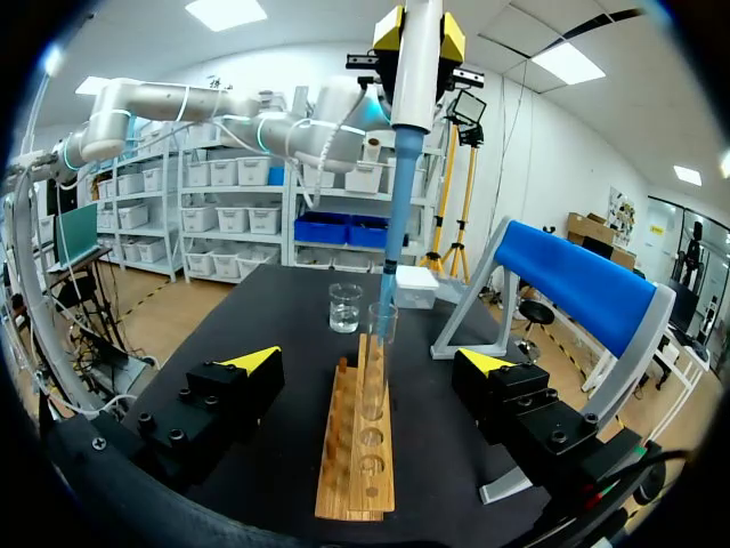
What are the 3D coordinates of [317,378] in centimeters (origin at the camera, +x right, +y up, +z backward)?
(-8.2, -17.5, -34.3)

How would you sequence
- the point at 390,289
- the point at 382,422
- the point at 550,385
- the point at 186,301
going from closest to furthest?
the point at 390,289
the point at 382,422
the point at 550,385
the point at 186,301

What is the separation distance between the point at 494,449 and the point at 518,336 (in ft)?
6.423

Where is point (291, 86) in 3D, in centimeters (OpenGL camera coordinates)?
(-80.4, 184.6, -185.7)

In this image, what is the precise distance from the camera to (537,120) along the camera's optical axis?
197.5 cm

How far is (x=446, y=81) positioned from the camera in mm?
168

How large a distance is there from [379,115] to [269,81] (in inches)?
96.68

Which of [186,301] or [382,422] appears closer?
[382,422]

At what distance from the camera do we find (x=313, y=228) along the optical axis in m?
1.789

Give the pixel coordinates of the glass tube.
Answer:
(382, 329)

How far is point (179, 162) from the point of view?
1568 millimetres

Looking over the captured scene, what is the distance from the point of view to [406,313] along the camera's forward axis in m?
0.561

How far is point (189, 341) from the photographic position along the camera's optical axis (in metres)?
0.345

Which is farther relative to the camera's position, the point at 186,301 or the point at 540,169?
the point at 540,169

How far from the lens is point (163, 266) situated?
1946mm

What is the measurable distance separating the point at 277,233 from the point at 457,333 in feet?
6.057

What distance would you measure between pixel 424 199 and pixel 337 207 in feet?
3.006

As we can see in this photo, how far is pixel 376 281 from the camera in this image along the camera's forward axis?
715 mm
